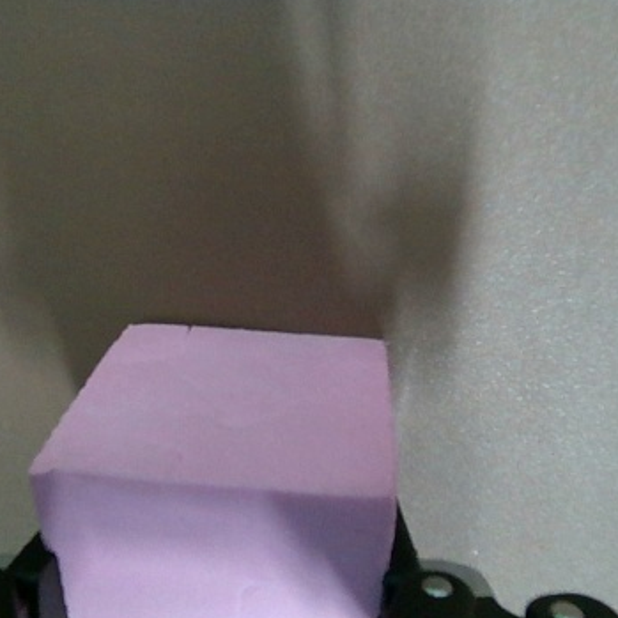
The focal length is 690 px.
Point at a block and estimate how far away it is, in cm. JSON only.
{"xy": [213, 478], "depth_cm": 11.5}
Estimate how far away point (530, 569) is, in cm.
18.2
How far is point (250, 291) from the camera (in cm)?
16.3
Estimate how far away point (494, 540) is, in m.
0.180
